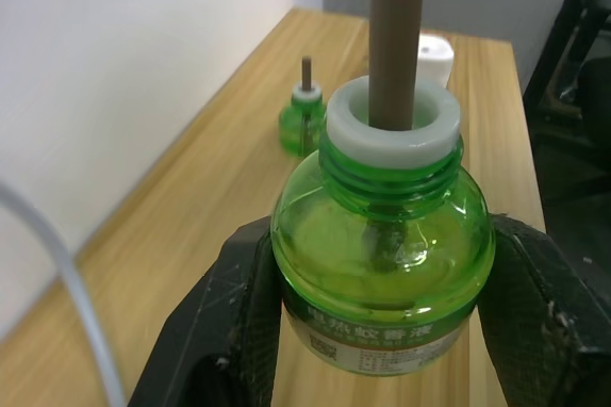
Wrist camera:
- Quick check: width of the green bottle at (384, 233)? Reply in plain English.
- To fit around the green bottle at (384, 233), the fingers should spread 1.6 in.
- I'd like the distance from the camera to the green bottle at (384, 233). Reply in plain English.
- Looking through the camera, the green bottle at (384, 233) is about 2.7 in away.
